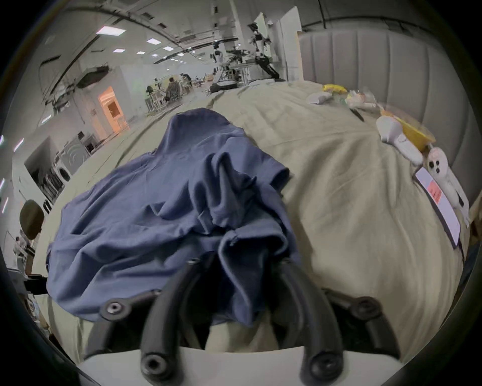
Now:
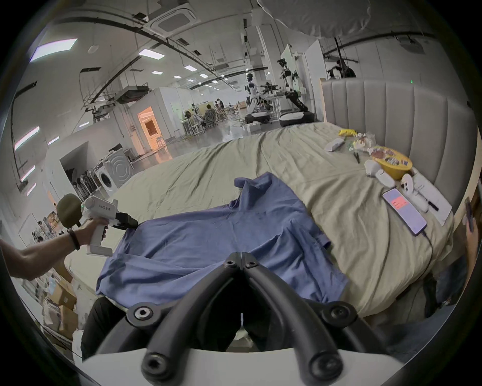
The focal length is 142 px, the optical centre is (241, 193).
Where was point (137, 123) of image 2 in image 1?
[98, 107]
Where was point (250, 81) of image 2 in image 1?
[216, 49]
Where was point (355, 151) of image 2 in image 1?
[352, 108]
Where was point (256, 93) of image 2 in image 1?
[222, 61]
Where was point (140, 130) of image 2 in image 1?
[101, 113]
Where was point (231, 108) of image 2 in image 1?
[198, 81]
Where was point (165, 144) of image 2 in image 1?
[128, 124]
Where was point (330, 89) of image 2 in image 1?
[311, 43]
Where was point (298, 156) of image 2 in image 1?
[267, 108]
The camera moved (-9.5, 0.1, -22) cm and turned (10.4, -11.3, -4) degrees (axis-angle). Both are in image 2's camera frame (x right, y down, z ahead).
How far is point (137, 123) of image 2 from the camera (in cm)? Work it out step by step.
In image 1: (98, 107)
Lens distortion: too large to triangulate
Depth ≈ 581.8 cm
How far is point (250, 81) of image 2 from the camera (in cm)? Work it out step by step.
In image 1: (216, 49)
Lens distortion: too large to triangulate
Depth ≈ 313.4 cm
